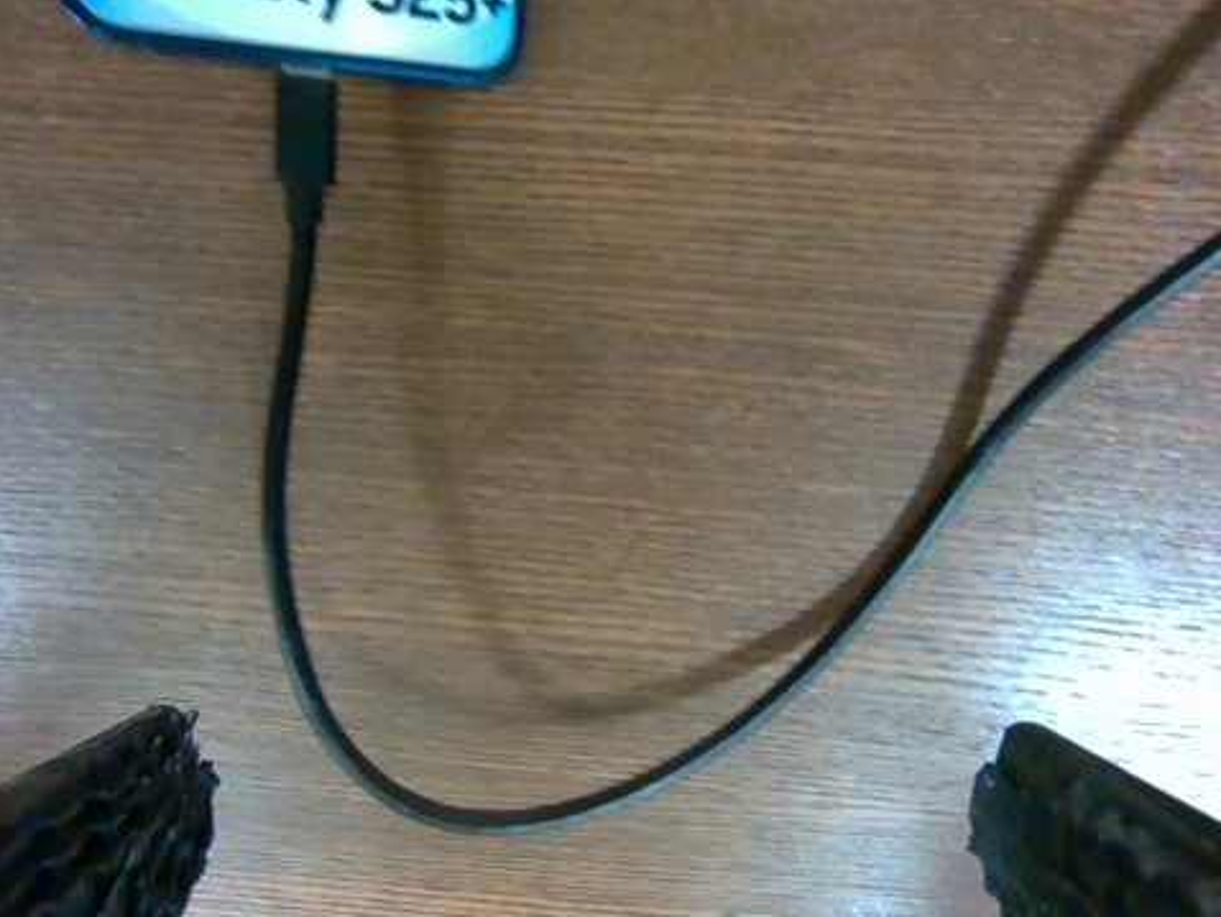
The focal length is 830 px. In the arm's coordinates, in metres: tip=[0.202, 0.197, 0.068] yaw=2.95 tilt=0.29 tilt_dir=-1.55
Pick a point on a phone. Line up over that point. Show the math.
Phone: pixel (445, 39)
Going straight down, the gripper lands at: (625, 566)
Gap right in the image ≈ -0.032 m
Gap up in the image ≈ 0.099 m
Image right, in the arm's axes = (cos(yaw), sin(yaw)) = (cos(2.95), sin(2.95)) = (-0.982, 0.190)
Image up, in the arm's axes = (-sin(yaw), cos(yaw)) = (-0.190, -0.982)
Move = gap right × image right + gap up × image up = -0.032 × (-0.982, 0.190) + 0.099 × (-0.190, -0.982) = (0.013, -0.103) m
New position = tip + move = (0.202, 0.197) + (0.013, -0.103) = (0.215, 0.094) m
Distance to move = √(0.013² + (-0.103)²) = 0.104 m
Lined up to begin with (within 0.02 m)? 0.104 ≥ 0.02, so no
